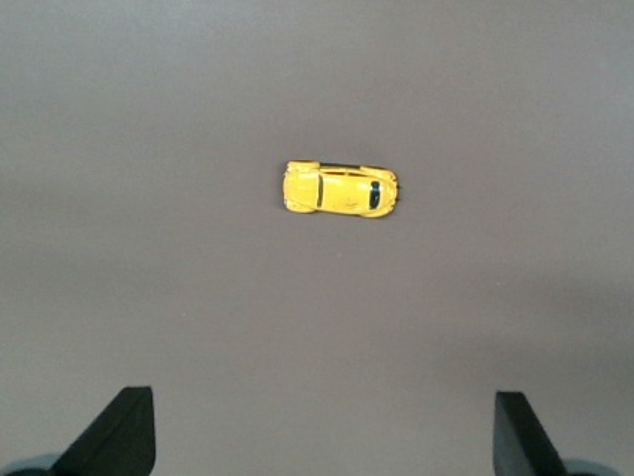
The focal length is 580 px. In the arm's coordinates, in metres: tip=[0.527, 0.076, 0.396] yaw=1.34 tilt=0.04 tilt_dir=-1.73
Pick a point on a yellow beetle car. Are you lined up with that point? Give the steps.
Yellow beetle car: pixel (361, 190)
Spot straight below the gripper: (369, 209)
Error right in the picture ≈ -0.007 m
Error up in the picture ≈ 0.018 m
Picture right, in the arm's axes = (cos(yaw), sin(yaw)) = (cos(1.34), sin(1.34)) = (0.229, 0.973)
Picture up, in the arm's axes = (-sin(yaw), cos(yaw)) = (-0.973, 0.229)
Move = error right × picture right + error up × picture up = -0.007 × (0.229, 0.973) + 0.018 × (-0.973, 0.229) = (-0.019, -0.003) m
Goal = tip + move = (0.527, 0.076) + (-0.019, -0.003) = (0.508, 0.073) m
Distance to move = √((-0.019)² + (-0.003)²) = 0.019 m
Lined up (within 0.02 m)? 0.019 < 0.02, so yes
